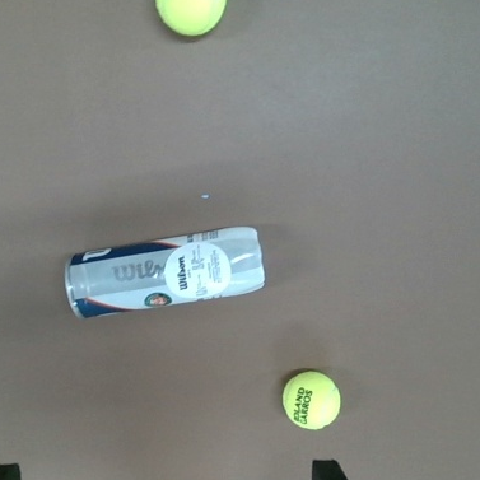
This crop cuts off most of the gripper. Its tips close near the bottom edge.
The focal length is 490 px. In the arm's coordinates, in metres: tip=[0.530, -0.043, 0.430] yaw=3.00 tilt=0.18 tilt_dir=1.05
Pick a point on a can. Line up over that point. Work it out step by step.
Can: at (192, 268)
Where the gripper would land: (209, 249)
Gap right in the picture ≈ -0.017 m
Gap up in the picture ≈ -0.019 m
Picture right, in the arm's axes = (cos(yaw), sin(yaw)) = (cos(3.00), sin(3.00)) = (-0.990, 0.141)
Picture up, in the arm's axes = (-sin(yaw), cos(yaw)) = (-0.141, -0.990)
Move = gap right · picture right + gap up · picture up = -0.017 · (-0.990, 0.141) + (-0.019) · (-0.141, -0.990) = (0.020, 0.016) m
New position = tip + move = (0.530, -0.043) + (0.020, 0.016) = (0.550, -0.027) m
Distance to move = √(0.020² + 0.016²) = 0.026 m
Lined up to begin with (within 0.02 m)? 0.026 ≥ 0.02, so no
